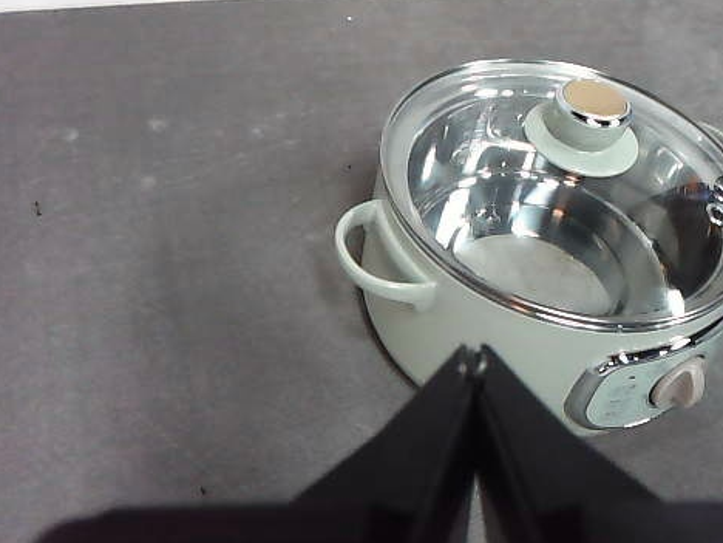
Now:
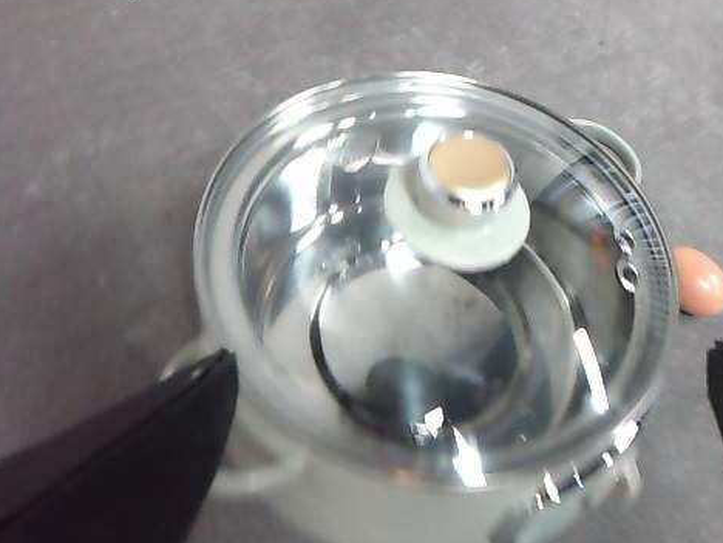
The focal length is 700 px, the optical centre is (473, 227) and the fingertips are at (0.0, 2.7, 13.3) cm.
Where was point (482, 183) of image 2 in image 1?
[603, 113]
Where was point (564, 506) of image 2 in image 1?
[633, 379]
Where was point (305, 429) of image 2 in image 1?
[442, 258]
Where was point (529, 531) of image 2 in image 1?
[600, 399]
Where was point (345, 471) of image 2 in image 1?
[469, 289]
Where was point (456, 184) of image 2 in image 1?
[583, 110]
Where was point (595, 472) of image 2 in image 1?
[664, 354]
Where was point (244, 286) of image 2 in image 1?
[412, 182]
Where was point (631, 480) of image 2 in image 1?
[695, 381]
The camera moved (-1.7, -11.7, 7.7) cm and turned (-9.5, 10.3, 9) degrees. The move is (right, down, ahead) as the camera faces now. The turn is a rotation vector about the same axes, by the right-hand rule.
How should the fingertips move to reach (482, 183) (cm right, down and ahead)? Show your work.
Match in image 1: (603, 113)
Lens distortion: small
Without the rotation = (603, 113) rotated by (9.5, -10.3, -9) degrees = (450, -18)
Shift in y = -18 - 183 = -201 px
Pixels from centre = -18 - 227 = -245 px
Depth = (focal length × move down - pixels from centre × move ahead) / shift = (700 × (-11.7) - (-245) × 7.7) / (-201) = (-8190 - (-1886.5)) / (-201) = -6303.5 / (-201) = 31.4 cm
Right of the camera = (x - centre x) × depth / focal length = (482 - 473) × 31.4 / 700 = 0.4 cm
Down from the camera = (y - centre y) × depth / focal length = (183 - 227) × 31.4 / 700 = -2.0 cm
Offset = (right, down, depth) - fingertips = (0.4, -2.0, 31.4) - (0.0, 2.7, 13.3) = (0.4, -4.7, 18.1) cm
Would closing now pinch that exact spot? no
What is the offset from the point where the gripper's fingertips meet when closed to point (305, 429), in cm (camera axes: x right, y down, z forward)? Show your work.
Match in image 1: (442, 258)
Lens distortion: small
Without the rotation = (442, 258) rotated by (9.5, -10.3, -9) degrees = (309, 156)
Shift in y = 156 - 429 = -273 px
Pixels from centre = 156 - 227 = -71 px
Depth = (focal length × move down - pixels from centre × move ahead) / shift = (700 × (-11.7) - (-71) × 7.7) / (-273) = (-8190 - (-546.7)) / (-273) = -7643.3 / (-273) = 28.0 cm
Right of the camera = (x - centre x) × depth / focal length = (305 - 473) × 28.0 / 700 = -6.7 cm
Down from the camera = (y - centre y) × depth / focal length = (429 - 227) × 28.0 / 700 = 8.1 cm
Offset = (right, down, depth) - fingertips = (-6.7, 8.1, 28.0) - (0.0, 2.7, 13.3) = (-6.7, 5.4, 14.7) cm
Would closing now pinch that exact spot? no
